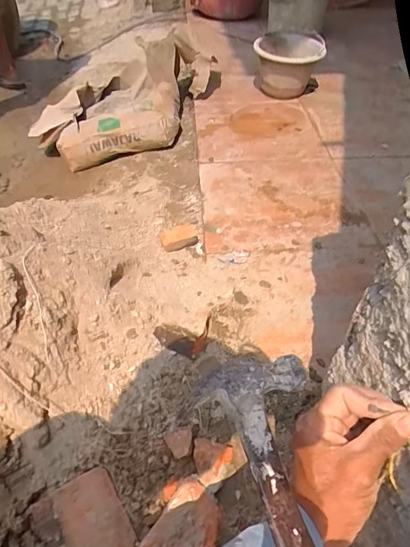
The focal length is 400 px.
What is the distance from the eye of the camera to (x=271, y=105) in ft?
4.96

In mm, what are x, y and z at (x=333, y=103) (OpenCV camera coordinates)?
(494, -656, 1536)

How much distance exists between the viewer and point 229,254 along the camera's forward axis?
90.5 cm

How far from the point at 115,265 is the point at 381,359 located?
1.758 feet

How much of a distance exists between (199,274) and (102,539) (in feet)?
1.69

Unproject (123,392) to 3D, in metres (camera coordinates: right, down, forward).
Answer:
(-0.126, 0.186, 0.619)

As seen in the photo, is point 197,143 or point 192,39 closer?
point 197,143

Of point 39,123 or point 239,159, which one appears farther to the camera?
point 39,123

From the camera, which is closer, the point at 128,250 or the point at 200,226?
the point at 128,250

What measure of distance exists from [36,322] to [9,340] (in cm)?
4.7

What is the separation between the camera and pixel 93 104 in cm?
162.6

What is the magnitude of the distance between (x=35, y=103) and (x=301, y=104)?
1.61m

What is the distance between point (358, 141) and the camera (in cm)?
135.3

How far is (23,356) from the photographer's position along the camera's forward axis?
0.55 m

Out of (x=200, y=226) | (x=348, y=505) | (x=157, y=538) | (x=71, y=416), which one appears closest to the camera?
(x=348, y=505)

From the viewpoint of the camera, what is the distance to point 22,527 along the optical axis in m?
0.48

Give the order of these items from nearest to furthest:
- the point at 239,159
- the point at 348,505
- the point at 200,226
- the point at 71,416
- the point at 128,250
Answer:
the point at 348,505 < the point at 71,416 < the point at 128,250 < the point at 200,226 < the point at 239,159

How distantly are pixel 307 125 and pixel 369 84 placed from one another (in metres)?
0.60

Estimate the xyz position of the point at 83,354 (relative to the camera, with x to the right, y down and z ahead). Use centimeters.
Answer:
(-19.4, 12.8, 63.4)

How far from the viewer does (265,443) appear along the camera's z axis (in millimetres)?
238

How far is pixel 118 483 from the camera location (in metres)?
0.53

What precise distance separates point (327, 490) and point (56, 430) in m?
0.40

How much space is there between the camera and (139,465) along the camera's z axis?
562 millimetres
